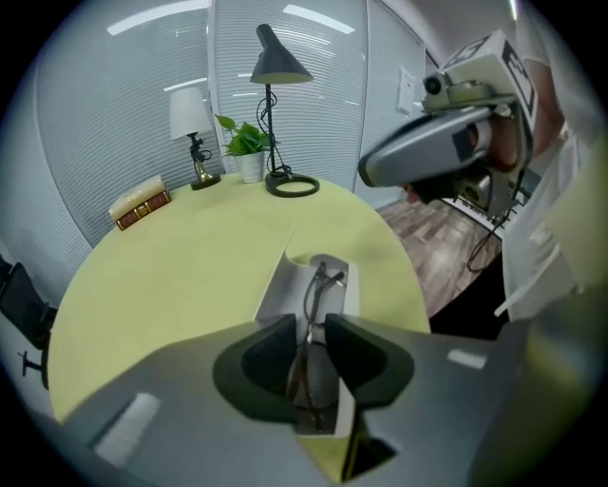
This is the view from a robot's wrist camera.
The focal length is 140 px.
Point (424, 235) is how far from the camera?
Answer:
roughly 134.6 cm
Which is more close to camera, point (370, 229) or point (178, 218)?
Answer:
point (370, 229)
What's the distance to point (233, 154) from the camera position?
Answer:
roughly 36.4 cm
